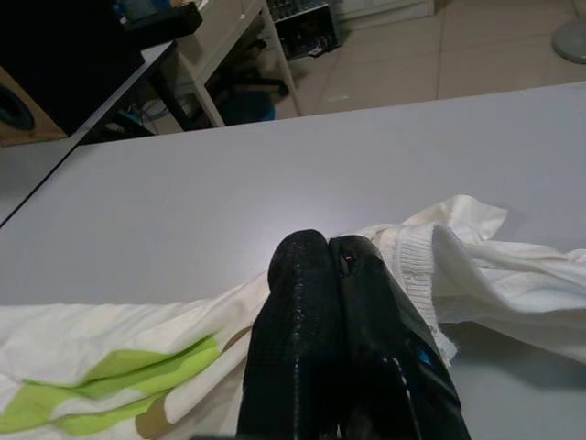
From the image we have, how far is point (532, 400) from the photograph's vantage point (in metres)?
0.188

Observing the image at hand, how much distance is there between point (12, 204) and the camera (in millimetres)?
585

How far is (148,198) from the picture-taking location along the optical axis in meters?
0.464

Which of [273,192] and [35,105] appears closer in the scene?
[273,192]

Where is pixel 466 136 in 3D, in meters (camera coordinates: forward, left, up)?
(0.350, -0.164, 0.085)

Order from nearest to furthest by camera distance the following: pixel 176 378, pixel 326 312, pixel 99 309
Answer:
pixel 326 312 → pixel 176 378 → pixel 99 309

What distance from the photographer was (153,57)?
2.656ft

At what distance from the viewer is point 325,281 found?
70 millimetres

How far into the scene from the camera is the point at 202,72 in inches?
36.96

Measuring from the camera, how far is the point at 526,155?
313mm

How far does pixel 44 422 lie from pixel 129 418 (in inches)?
3.47

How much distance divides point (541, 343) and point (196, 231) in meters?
0.314

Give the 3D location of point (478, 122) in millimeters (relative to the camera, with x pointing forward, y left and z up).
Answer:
(357, -179, 100)

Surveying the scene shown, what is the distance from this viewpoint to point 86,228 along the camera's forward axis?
468 millimetres

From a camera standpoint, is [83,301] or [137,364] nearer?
[137,364]

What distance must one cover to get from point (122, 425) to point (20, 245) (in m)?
0.369

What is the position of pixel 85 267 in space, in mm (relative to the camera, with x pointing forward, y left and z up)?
(417, 236, -47)

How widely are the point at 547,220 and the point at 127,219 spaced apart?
429 millimetres

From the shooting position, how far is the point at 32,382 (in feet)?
1.053

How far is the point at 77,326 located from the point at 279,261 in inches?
13.70

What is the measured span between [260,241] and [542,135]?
0.270m

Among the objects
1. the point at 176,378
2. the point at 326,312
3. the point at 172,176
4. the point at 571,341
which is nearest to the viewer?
the point at 326,312
